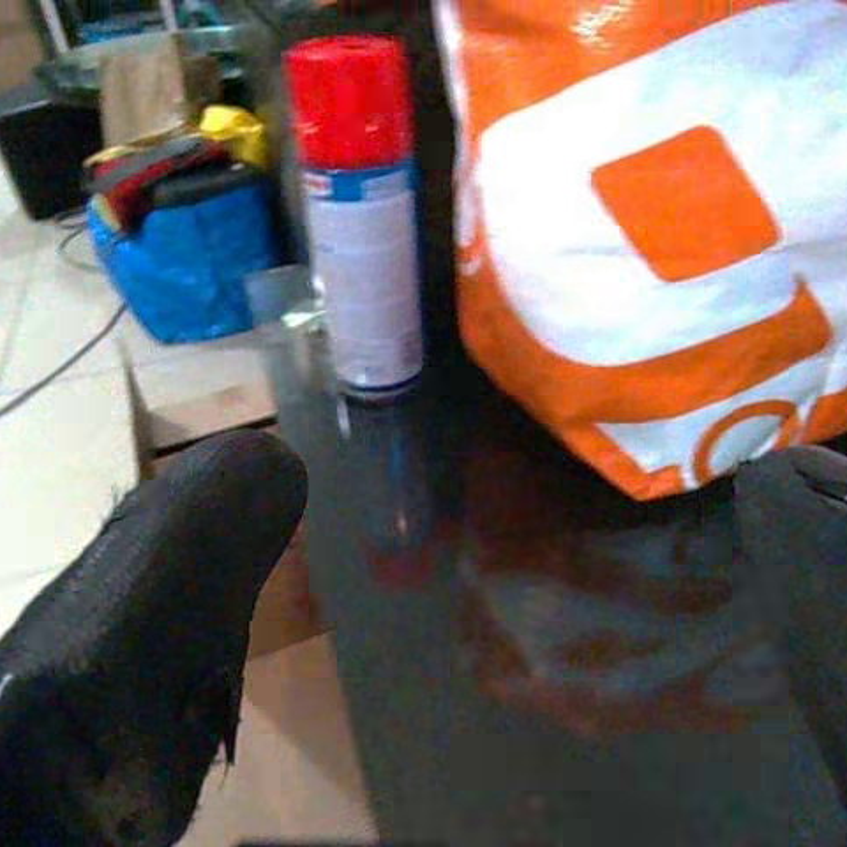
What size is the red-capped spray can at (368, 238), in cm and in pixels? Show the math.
True span ≈ 20.1 cm
Edges: (342, 37), (390, 395)
Span in pixels = sqrt((390 - 342)^2 + (395 - 37)^2) = 361 px
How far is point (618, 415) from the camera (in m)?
0.339
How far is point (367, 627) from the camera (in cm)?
33.2
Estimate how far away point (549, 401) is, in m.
0.352
